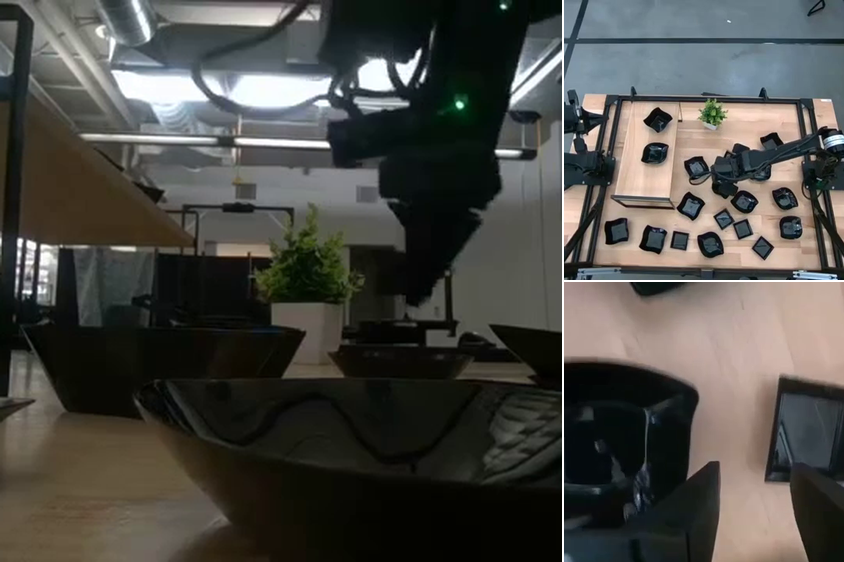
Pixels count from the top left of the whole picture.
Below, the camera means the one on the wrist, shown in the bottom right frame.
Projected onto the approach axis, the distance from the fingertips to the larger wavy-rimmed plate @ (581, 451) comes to 3.5 cm.
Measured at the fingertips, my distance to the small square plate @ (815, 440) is 8.6 cm.
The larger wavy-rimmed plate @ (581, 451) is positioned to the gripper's left.
